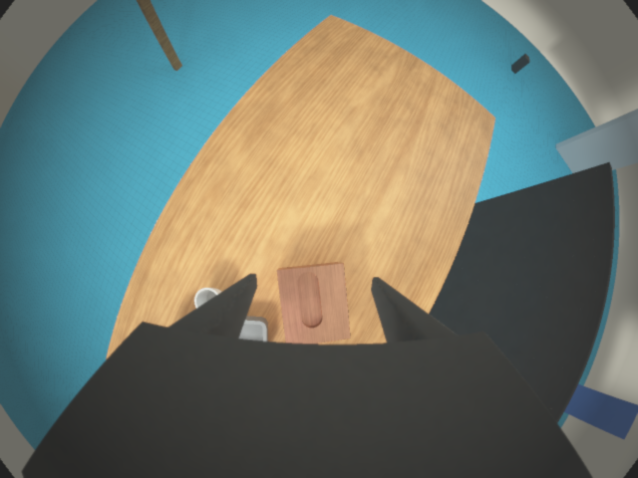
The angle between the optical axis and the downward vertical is 7°.
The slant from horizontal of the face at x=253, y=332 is 0°.
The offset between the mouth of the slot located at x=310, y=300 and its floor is 0.5 inches.
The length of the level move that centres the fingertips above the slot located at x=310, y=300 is 2.0 inches.
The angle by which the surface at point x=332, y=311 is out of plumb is 90°.
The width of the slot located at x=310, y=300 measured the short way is 1.2 inches.
